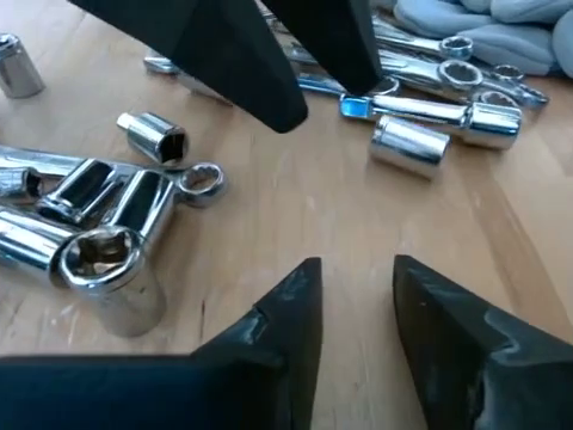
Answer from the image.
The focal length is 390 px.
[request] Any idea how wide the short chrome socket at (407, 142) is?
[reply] 1.7 cm.
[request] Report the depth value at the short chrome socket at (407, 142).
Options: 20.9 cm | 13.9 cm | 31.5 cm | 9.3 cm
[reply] 13.9 cm
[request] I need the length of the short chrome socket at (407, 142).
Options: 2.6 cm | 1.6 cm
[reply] 2.6 cm
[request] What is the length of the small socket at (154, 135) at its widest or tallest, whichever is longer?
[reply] 2.8 cm.
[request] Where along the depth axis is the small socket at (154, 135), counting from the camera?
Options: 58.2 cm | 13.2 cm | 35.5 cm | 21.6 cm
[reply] 13.2 cm
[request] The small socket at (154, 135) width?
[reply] 1.4 cm.
